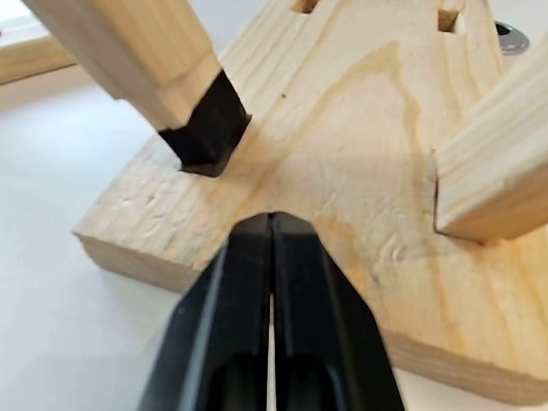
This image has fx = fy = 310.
Out of point [410, 35] and point [227, 151], closest to the camera is point [227, 151].
The estimated depth of point [184, 110] from the camera is 3.9 inches.
Comparing point [203, 199] and point [322, 65], the smaller distance from the camera belongs to point [203, 199].
In this image, the depth of point [21, 84] is roughly 6.8 inches.
The estimated depth of point [351, 25] from the camera is 6.9 inches.
